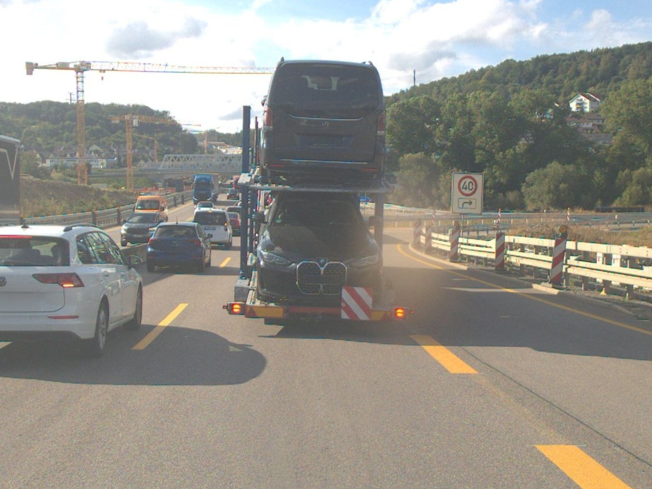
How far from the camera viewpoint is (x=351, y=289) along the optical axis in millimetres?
12187

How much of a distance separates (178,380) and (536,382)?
142 inches

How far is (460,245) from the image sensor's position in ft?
110

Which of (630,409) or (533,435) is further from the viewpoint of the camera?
(630,409)

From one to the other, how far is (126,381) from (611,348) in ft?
21.4

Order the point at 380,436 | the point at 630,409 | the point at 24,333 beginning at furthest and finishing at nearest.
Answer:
the point at 24,333
the point at 630,409
the point at 380,436

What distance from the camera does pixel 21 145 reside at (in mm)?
30961

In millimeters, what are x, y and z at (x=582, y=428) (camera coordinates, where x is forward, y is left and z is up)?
(6870, -1952, -1334)

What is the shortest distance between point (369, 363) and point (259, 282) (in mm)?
4765

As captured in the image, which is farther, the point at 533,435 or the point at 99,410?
the point at 99,410

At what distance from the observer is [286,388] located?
8664 millimetres

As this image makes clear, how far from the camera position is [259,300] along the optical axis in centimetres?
1268

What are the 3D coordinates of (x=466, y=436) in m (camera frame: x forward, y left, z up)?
(6.74, -1.05, -1.37)

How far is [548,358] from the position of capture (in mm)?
10878

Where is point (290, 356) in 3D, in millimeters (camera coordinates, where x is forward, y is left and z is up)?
(10500, 417, -1251)

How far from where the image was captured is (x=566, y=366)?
33.2 ft

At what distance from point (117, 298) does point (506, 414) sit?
535 cm

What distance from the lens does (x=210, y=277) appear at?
24.7 metres

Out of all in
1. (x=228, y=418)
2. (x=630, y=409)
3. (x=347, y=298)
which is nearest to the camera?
(x=228, y=418)

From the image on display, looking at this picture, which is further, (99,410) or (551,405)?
(551,405)

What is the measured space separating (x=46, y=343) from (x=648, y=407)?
18.9 feet

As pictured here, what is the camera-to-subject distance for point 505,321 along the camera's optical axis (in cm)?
1480

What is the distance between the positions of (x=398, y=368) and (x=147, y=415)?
3500 millimetres
